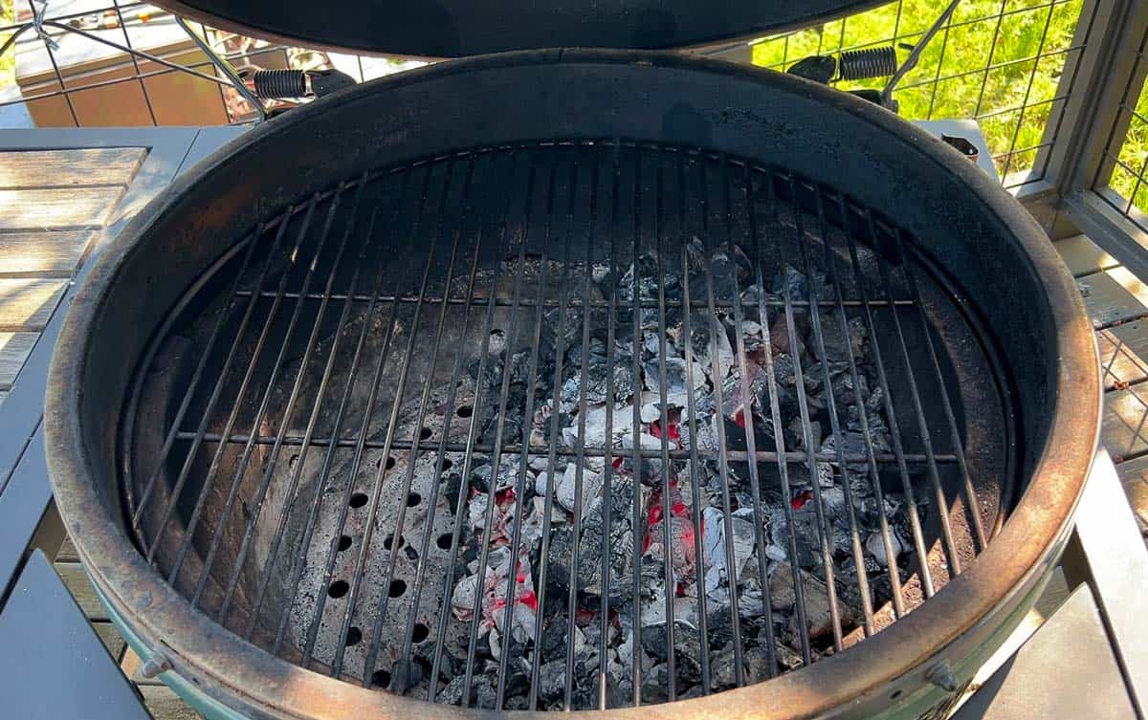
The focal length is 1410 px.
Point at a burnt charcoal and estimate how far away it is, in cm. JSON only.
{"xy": [810, 602], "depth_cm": 98.5}
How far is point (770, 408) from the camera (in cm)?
107.1
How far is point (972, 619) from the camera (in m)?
0.78
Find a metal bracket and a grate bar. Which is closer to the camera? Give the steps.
Metal bracket: pixel (224, 69), depth ≈ 108.6 cm
Grate bar: pixel (590, 454), depth ≈ 97.5 cm
Depths: 97.5 < 108.6
Closer to the camera: grate bar
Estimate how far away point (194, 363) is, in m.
1.04
